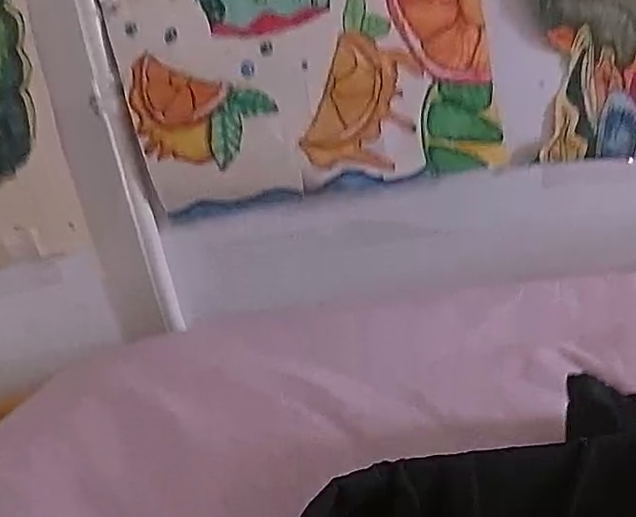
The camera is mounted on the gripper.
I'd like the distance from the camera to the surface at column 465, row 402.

~31.2 cm

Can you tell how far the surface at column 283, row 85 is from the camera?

~39.7 cm

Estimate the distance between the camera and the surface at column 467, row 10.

~39.7 cm

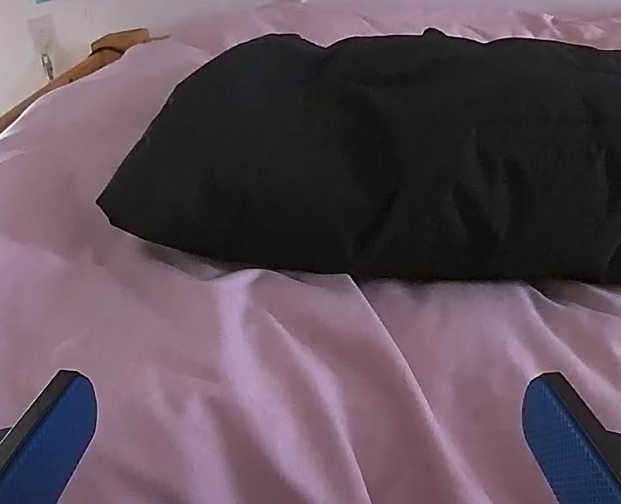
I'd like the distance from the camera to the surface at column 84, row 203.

~32.1 cm

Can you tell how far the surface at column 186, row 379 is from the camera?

~19.4 cm

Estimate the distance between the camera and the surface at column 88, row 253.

~27.8 cm

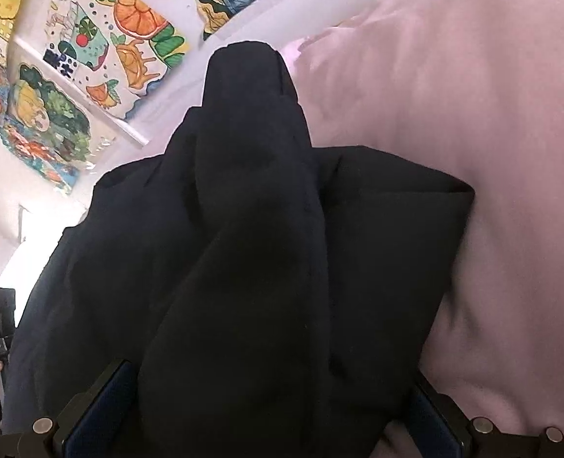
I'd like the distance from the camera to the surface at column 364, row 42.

~18.7 cm

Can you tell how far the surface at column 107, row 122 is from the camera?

~57.2 cm

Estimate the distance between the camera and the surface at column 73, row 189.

~84.6 cm

